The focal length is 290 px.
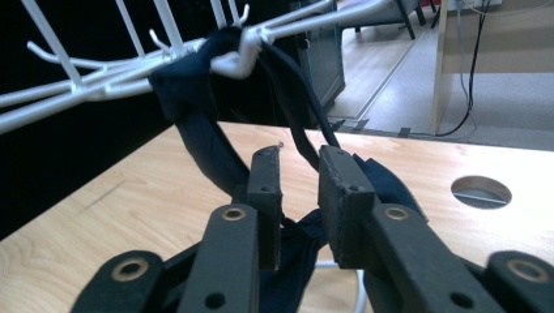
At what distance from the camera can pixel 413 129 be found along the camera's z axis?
150.1 cm

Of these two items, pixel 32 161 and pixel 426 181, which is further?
pixel 32 161

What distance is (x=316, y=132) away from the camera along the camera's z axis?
444mm

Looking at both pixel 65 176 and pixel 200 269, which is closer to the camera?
pixel 200 269

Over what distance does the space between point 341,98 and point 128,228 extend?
1861 millimetres

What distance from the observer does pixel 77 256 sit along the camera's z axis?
339mm

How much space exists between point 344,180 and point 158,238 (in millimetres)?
311

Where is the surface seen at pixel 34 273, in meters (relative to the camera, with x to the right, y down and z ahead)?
(-0.285, 0.138, 0.333)

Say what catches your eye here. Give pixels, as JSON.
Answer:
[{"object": "dark bow tie", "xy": [216, 140]}]

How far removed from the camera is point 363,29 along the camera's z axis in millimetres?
3461

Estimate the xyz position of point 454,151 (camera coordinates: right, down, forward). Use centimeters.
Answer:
(21.4, -0.5, 34.1)

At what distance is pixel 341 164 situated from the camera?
90 mm

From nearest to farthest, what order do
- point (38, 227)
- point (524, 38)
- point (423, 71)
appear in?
point (38, 227) < point (524, 38) < point (423, 71)

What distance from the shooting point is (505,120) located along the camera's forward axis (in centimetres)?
138.8

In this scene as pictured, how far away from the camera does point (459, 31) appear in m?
1.113

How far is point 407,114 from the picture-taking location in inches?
64.77

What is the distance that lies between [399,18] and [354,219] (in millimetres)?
3066

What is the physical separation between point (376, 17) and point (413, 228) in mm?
3052
